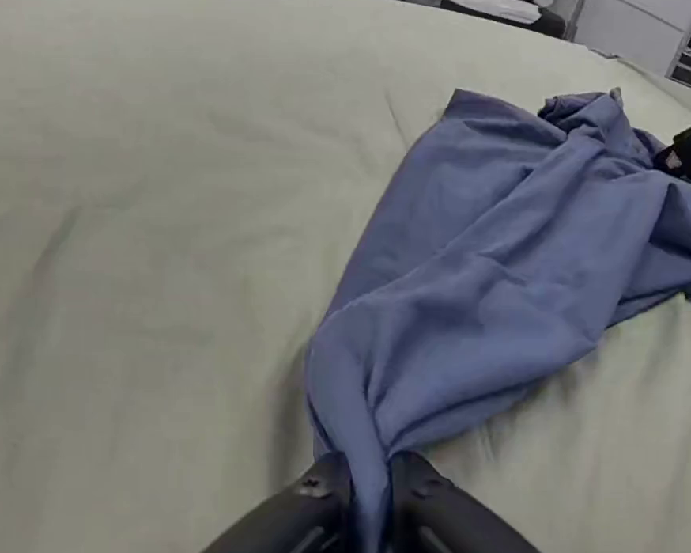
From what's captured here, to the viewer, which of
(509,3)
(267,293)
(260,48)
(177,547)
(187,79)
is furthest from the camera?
(509,3)

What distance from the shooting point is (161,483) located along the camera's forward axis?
0.440ft

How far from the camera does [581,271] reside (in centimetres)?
21.2

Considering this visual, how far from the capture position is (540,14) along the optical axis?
2.04m

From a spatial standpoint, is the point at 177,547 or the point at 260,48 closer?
the point at 177,547

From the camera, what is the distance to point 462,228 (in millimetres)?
238

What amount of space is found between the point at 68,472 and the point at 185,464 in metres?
0.04

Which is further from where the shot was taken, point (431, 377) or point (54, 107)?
point (54, 107)

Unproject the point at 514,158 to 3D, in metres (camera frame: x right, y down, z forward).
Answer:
(0.127, -0.089, 0.315)

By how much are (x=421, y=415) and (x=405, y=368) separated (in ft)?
0.06

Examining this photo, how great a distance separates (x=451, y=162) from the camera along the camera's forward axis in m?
0.30

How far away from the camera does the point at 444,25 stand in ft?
2.31

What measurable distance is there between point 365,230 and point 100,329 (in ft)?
0.46

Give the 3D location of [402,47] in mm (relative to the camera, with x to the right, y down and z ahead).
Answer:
(72, -301, 538)

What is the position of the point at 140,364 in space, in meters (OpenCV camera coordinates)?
(-0.081, 0.035, 0.165)

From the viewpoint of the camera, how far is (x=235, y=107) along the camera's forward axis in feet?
1.09

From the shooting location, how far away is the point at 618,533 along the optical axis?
137 mm

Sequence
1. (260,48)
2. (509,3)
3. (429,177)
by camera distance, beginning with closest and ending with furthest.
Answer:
(429,177)
(260,48)
(509,3)

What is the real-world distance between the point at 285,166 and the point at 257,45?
26.4 cm

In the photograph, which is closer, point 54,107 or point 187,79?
point 54,107

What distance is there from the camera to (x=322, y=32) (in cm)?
52.8

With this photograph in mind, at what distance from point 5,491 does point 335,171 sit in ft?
0.81

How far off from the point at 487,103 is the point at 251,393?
32.2 centimetres
